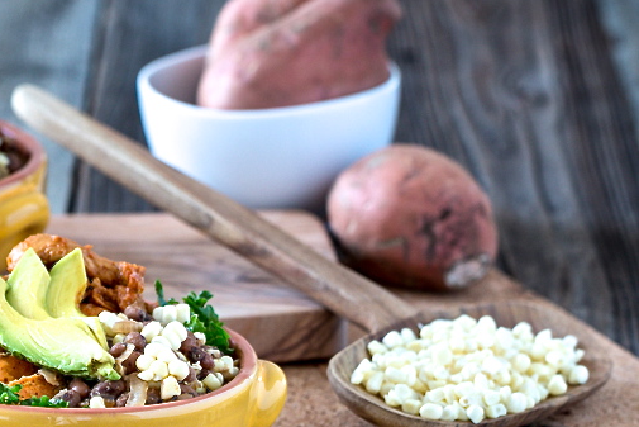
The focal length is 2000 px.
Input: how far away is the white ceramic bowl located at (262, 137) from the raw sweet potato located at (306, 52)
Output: It comes to 5 centimeters.
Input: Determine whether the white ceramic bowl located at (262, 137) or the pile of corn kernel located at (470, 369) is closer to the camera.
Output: That's the pile of corn kernel.
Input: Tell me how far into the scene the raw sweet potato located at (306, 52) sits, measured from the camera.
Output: That's 101 centimeters.
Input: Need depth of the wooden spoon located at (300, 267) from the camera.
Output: About 90 centimeters.
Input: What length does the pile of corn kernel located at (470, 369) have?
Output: around 9 centimeters
